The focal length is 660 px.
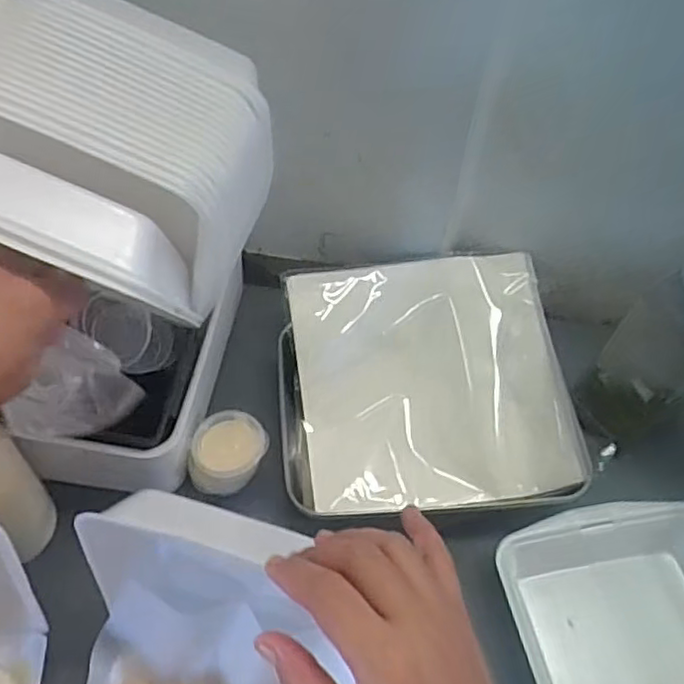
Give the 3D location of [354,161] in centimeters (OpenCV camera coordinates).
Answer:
(1.1, -15.9, 58.3)

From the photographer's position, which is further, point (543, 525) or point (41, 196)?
point (543, 525)

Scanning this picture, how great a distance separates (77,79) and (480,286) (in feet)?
1.27

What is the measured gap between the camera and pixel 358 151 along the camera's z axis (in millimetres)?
575

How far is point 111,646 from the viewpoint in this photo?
458mm

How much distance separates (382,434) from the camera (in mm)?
587

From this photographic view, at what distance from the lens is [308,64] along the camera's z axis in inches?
21.93

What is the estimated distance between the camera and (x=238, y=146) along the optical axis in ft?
1.33

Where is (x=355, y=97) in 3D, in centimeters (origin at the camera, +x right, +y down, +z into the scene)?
(1.1, -20.2, 54.8)

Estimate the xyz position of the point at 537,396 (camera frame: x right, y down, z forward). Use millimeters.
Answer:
(169, 47, 573)

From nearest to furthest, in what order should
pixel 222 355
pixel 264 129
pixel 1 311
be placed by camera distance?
1. pixel 1 311
2. pixel 264 129
3. pixel 222 355

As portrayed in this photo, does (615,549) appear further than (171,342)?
Yes

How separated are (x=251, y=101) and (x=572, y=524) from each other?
0.41m

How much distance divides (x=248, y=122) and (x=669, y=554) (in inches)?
18.92

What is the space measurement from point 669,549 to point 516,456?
146 mm

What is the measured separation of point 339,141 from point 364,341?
0.18 metres

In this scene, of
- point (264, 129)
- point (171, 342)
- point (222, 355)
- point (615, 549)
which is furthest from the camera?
point (222, 355)

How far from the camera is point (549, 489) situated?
0.56 metres

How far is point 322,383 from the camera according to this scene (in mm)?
606

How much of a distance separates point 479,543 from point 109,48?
1.419ft

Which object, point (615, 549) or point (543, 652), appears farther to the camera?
point (615, 549)

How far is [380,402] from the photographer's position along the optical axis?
595mm

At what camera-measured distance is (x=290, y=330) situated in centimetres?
61.6
